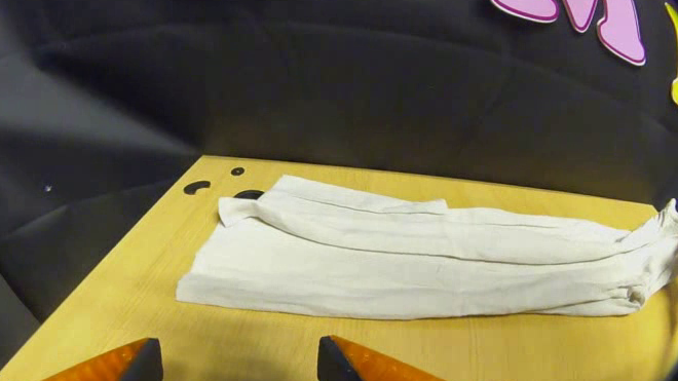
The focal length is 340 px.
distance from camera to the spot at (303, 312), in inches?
11.6in
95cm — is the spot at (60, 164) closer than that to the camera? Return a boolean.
True
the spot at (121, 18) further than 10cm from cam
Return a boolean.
True
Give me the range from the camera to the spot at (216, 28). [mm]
353mm
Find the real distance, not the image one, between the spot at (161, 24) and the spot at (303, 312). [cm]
43.5cm
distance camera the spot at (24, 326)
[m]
0.371m
